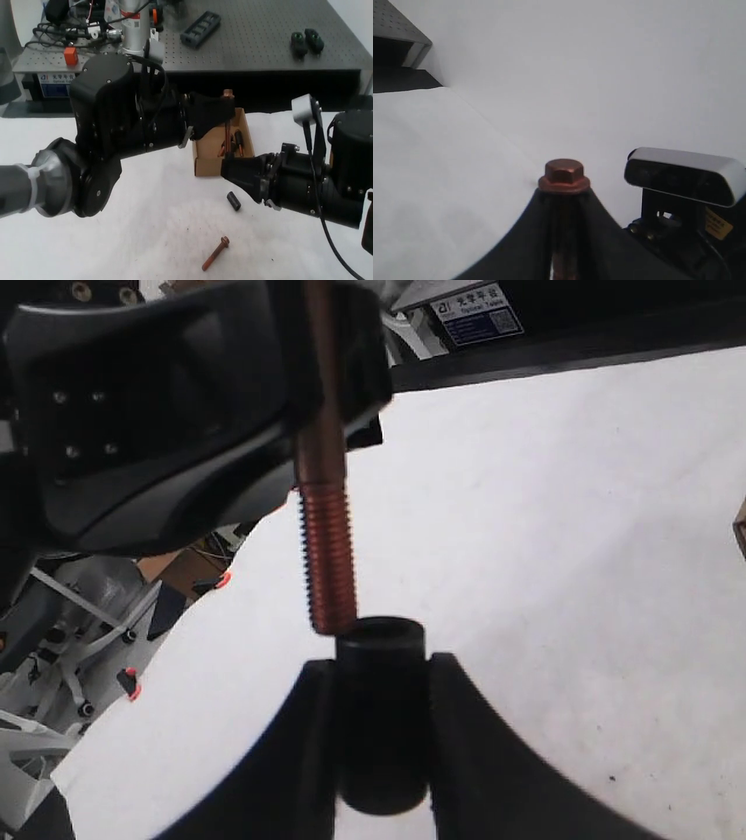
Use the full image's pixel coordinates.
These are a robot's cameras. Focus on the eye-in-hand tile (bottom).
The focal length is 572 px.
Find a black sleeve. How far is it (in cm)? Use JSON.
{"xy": [379, 728], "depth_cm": 10.5}
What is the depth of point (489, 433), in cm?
55.7
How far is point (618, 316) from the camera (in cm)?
57.3
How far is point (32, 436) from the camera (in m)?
0.121
